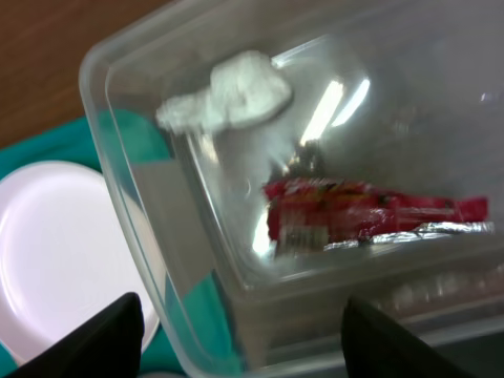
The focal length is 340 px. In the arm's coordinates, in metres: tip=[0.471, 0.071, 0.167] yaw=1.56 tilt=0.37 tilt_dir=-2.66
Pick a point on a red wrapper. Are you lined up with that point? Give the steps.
Red wrapper: pixel (326, 211)
Where the gripper would land: (281, 213)
Gap right in the picture: about 0.032 m
Gap up in the picture: about 0.003 m
Picture right, in the arm's axes = (cos(yaw), sin(yaw)) = (cos(1.56), sin(1.56)) = (0.011, 1.000)
Picture up, in the arm's axes = (-sin(yaw), cos(yaw)) = (-1.000, 0.011)
Move = gap right * picture right + gap up * picture up = 0.032 * (0.011, 1.000) + 0.003 * (-1.000, 0.011) = (-0.003, 0.032) m
Goal = tip + move = (0.471, 0.071) + (-0.003, 0.032) = (0.468, 0.103) m
Distance to move = sqrt((-0.003)^2 + 0.032^2) = 0.032 m
Lined up (within 0.02 m)? 0.032 >= 0.02, so no
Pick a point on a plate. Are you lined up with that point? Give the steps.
Plate: pixel (53, 268)
Where the gripper would land: (281, 213)
Gap right in the picture: about -0.201 m
Gap up in the picture: about -0.059 m
Picture right, in the arm's axes = (cos(yaw), sin(yaw)) = (cos(1.56), sin(1.56)) = (0.011, 1.000)
Picture up, in the arm's axes = (-sin(yaw), cos(yaw)) = (-1.000, 0.011)
Move = gap right * picture right + gap up * picture up = -0.201 * (0.011, 1.000) + (-0.059) * (-1.000, 0.011) = (0.057, -0.202) m
Goal = tip + move = (0.471, 0.071) + (0.057, -0.202) = (0.528, -0.131) m
Distance to move = sqrt(0.057^2 + (-0.202)^2) = 0.210 m
Lined up (within 0.02 m)? 0.210 >= 0.02, so no
